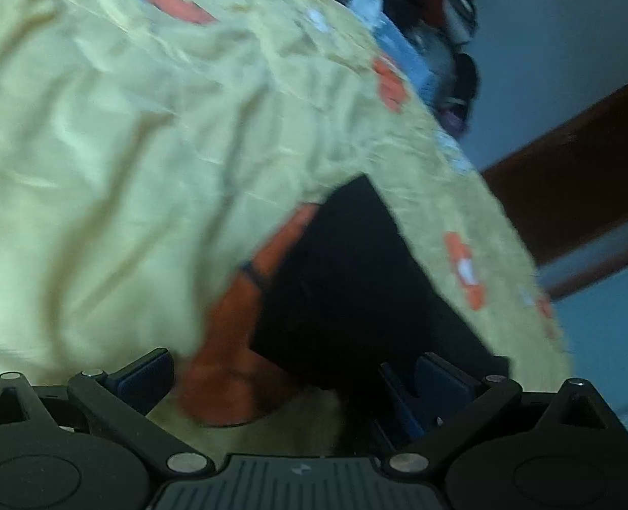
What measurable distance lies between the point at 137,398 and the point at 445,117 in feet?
7.53

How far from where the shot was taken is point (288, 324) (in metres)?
0.18

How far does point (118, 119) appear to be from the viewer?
16.1 cm

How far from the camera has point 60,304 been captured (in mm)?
114

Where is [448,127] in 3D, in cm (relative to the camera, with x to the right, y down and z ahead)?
(80.9, -76.5, 209.7)

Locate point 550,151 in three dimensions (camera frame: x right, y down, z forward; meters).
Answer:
(1.587, -0.700, 2.136)

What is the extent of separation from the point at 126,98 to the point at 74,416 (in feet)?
0.52

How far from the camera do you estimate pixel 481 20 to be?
1874 mm

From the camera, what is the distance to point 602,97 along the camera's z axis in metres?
1.82

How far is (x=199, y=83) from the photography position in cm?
21.6

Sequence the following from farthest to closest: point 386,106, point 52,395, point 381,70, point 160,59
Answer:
point 381,70 → point 386,106 → point 160,59 → point 52,395

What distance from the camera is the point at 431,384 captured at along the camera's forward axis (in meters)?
0.12

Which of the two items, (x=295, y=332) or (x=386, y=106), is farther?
(x=386, y=106)

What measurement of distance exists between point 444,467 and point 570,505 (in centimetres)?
2.6

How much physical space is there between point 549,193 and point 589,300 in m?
1.20

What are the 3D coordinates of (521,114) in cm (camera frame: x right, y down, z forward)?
(137.6, -93.2, 212.9)

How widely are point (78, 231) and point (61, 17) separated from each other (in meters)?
0.14

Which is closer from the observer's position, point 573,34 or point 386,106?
point 386,106

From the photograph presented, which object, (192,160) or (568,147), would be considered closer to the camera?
(192,160)

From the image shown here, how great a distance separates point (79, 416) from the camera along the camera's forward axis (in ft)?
0.26

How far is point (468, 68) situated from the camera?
202.8 centimetres

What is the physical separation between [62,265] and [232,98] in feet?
0.53

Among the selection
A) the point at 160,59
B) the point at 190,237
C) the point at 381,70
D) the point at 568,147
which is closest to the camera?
the point at 190,237
